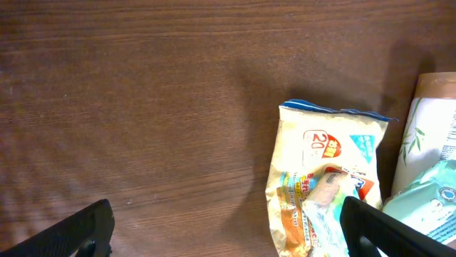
**Please report the distance between the fingertips and the snack bag at pixel column 328, row 178. (in centimeters) Digits only.**
15.3

